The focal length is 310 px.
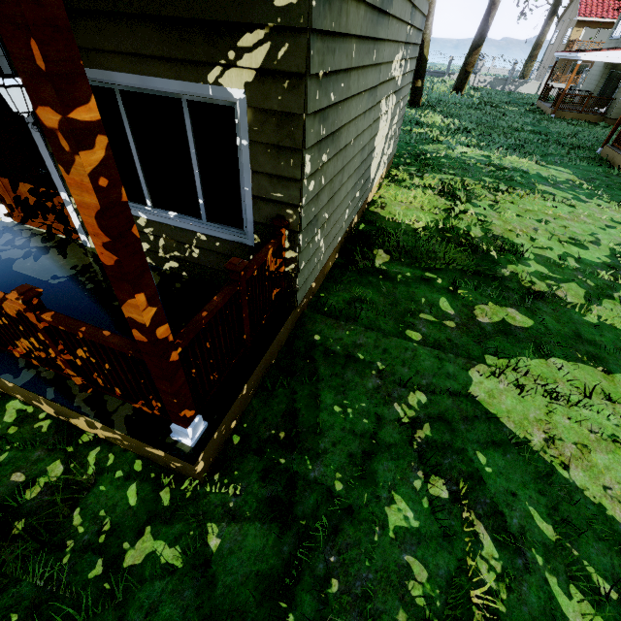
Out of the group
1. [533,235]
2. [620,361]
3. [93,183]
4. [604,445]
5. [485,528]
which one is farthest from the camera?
[533,235]

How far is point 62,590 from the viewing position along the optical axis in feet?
6.83

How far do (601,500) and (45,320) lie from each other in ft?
15.2

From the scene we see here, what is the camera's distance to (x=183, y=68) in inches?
99.9

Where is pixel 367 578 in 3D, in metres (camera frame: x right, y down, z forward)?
(0.40, 1.90, 2.20)

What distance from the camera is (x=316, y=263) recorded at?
13.5 ft

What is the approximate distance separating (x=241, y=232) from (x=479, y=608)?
368cm

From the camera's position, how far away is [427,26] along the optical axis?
16.6m

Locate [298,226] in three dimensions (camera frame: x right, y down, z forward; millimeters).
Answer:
(-119, -825, 3053)

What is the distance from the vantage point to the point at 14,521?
7.67 ft

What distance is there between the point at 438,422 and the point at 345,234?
3.58 metres

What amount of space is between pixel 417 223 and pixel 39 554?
6996 millimetres

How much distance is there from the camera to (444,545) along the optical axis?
238cm

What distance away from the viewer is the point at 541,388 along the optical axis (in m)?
3.52

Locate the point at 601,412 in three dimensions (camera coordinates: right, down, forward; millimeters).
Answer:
(3119, 1099, 3332)

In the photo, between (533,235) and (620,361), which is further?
(533,235)

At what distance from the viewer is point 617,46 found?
20172 millimetres

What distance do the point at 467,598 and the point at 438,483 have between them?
2.41 feet

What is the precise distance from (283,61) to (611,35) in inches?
1308

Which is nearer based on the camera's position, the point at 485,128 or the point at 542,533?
the point at 542,533

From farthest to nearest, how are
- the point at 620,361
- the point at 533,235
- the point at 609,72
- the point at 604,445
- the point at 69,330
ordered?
the point at 609,72
the point at 533,235
the point at 620,361
the point at 604,445
the point at 69,330

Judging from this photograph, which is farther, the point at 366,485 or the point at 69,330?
the point at 366,485

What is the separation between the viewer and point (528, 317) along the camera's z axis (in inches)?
178
